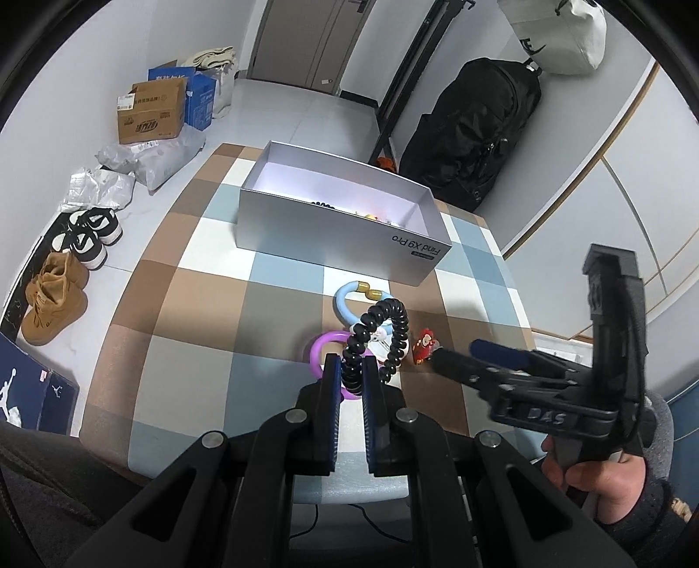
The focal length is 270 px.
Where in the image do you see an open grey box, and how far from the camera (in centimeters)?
(336, 223), 20.1 centimeters

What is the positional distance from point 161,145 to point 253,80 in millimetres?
1699

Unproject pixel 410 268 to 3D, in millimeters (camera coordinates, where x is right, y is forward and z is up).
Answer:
(57, 244, 27)

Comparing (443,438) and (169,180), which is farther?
(169,180)

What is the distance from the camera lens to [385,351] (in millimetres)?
209

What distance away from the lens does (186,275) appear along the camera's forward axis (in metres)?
0.187

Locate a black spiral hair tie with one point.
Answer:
(384, 338)

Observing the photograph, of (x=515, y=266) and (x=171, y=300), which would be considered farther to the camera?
(x=515, y=266)

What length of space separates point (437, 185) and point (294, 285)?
0.468 m

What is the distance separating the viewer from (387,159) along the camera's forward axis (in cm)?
118.0

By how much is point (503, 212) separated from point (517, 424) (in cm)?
52.4

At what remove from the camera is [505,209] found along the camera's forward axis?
1.607 feet

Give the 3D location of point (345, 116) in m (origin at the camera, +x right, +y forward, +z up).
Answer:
(-0.021, 1.632, 1.316)

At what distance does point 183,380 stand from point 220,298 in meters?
0.070

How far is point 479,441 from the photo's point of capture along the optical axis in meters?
0.061

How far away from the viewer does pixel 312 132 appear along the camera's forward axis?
4.279 feet

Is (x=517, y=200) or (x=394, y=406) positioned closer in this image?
(x=394, y=406)

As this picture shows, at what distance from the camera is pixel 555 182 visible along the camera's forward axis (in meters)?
0.352

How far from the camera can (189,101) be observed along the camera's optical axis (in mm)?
759

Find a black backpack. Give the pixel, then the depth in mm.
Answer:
(476,127), 406 mm
